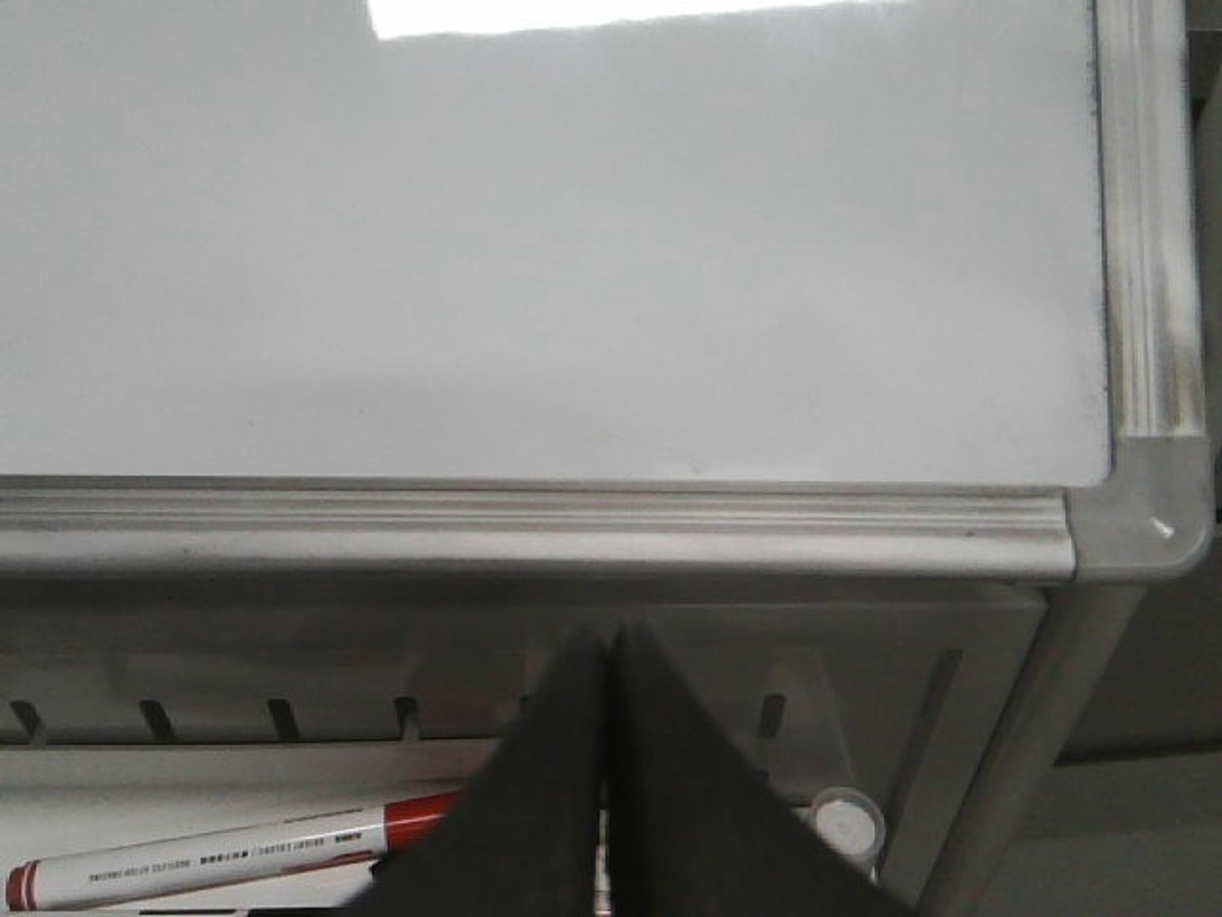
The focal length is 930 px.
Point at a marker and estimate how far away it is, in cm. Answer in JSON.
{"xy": [316, 841], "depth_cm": 29.4}
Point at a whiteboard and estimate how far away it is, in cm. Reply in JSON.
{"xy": [760, 247], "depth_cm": 19.9}
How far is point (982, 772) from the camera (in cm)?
30.1
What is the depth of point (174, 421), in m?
0.19
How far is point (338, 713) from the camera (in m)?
0.30
